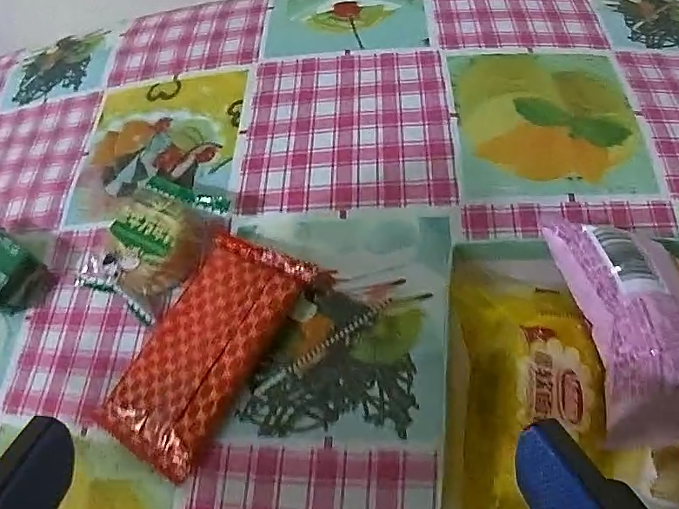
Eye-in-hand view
### Which vertical edge of the frame is the closest one to the long red foil snack bar, left or right?
A: left B: right
A

### Is it false that the long red foil snack bar sits left of the photo's centre?
A: no B: yes
A

